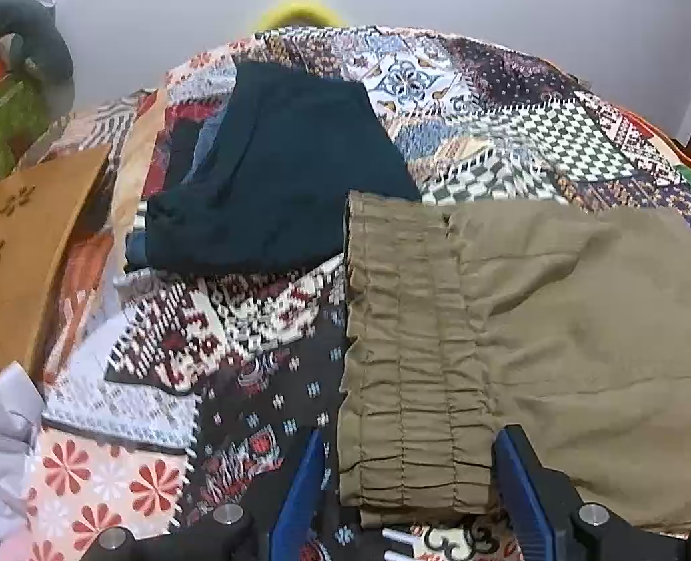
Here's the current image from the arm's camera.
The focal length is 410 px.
### Is a folded dark teal garment visible?
yes

### Give a pixel on a gathered elastic waistband, and its distance along the optical axis in cm.
(407,357), 14.3 centimetres

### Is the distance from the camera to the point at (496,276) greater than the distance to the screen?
not found

### Find the distance between the point at (219,155) and the camera. Report lengths in cm. Digits only.
39.3

### how far away is the point at (619,481) from the camera in this shot
Report lengths in cm. Digits only.
10.3

### which one is more distant the point at (143,425) or the patchwork bedspread at (247,410)
point at (143,425)

